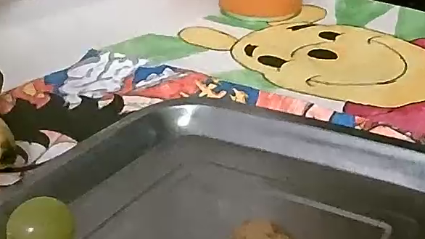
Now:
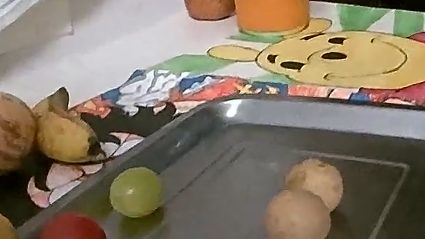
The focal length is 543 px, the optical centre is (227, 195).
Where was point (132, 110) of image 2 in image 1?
[74, 100]
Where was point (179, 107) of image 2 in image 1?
[128, 104]
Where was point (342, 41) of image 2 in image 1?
[335, 36]
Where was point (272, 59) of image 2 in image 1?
[250, 50]
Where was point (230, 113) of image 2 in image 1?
[182, 122]
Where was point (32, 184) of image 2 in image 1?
out of view
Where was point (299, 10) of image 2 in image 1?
out of view
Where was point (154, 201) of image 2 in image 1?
out of view
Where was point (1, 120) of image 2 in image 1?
out of view
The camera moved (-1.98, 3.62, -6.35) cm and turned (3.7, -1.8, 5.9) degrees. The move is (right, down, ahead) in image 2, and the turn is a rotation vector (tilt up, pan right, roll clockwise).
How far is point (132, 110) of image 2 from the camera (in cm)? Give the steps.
Match in image 1: (74, 100)
Lens distortion: too large to triangulate
Estimated depth ~ 40.7 cm
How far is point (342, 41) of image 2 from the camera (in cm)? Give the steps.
Match in image 1: (335, 36)
Lens distortion: too large to triangulate
Estimated depth ~ 51.0 cm
